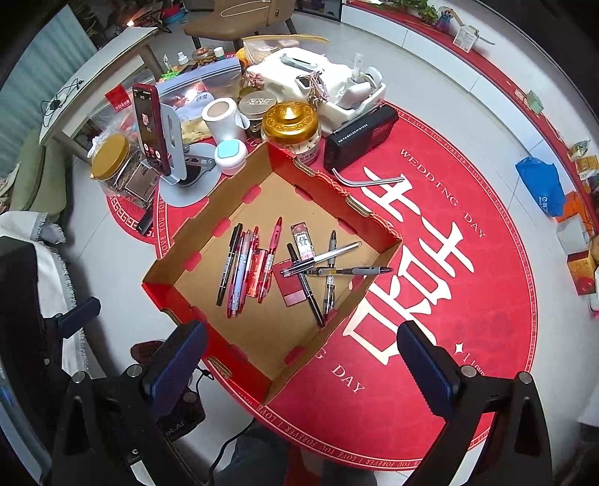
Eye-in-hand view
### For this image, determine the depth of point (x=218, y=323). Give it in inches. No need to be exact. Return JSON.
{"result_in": 14}

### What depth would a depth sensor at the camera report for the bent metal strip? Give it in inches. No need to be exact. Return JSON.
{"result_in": 15}

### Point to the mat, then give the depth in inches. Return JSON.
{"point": [468, 299], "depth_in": 14}

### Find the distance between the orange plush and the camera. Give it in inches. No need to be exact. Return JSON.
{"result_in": null}

